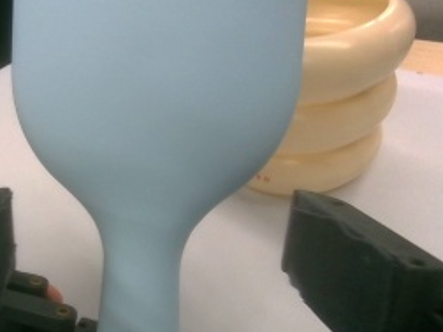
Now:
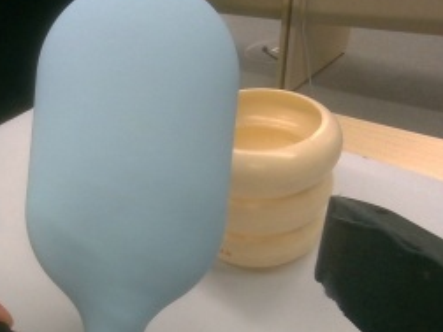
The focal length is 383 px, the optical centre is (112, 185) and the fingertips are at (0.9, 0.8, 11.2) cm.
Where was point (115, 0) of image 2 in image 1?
out of view
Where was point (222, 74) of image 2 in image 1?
out of view
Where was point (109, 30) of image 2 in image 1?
out of view
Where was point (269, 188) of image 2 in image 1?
[321, 89]
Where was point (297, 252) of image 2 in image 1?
[349, 174]
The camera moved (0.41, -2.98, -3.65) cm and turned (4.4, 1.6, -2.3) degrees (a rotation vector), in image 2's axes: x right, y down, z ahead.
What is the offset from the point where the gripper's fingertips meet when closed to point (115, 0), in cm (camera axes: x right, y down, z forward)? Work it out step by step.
Same point in image 1: out of view, so can't triangulate
Depth ≈ 12.4 cm
Right of the camera = (x − centre x) × depth ÷ focal length = (115 − 112) × 12.4 ÷ 383 = 0.1 cm
Down from the camera = (y − centre y) × depth ÷ focal length = (0 − 185) × 12.4 ÷ 383 = -6.0 cm
From the fingertips = (right, down, depth) − fingertips = (0.1, -6.0, 12.4) − (0.9, 0.8, 11.2) = (-0.8, -6.8, 1.2) cm
Between the fingers? no
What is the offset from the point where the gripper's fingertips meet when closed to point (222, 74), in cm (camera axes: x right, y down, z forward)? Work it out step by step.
Same point in image 1: out of view, so can't triangulate
Depth ≈ 12.7 cm
Right of the camera = (x − centre x) × depth ÷ focal length = (222 − 112) × 12.7 ÷ 383 = 3.6 cm
Down from the camera = (y − centre y) × depth ÷ focal length = (74 − 185) × 12.7 ÷ 383 = -3.7 cm
From the fingertips = (right, down, depth) − fingertips = (3.6, -3.7, 12.7) − (0.9, 0.8, 11.2) = (2.7, -4.5, 1.5) cm
Between the fingers? no
